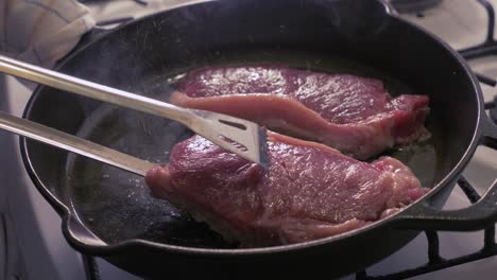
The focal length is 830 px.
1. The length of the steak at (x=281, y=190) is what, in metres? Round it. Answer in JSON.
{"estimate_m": 0.17}
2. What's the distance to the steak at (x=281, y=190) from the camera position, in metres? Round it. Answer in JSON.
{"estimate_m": 0.51}
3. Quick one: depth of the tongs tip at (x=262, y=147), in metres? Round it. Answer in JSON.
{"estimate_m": 0.52}
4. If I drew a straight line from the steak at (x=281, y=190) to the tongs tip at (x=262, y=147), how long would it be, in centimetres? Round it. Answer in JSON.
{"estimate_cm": 3}
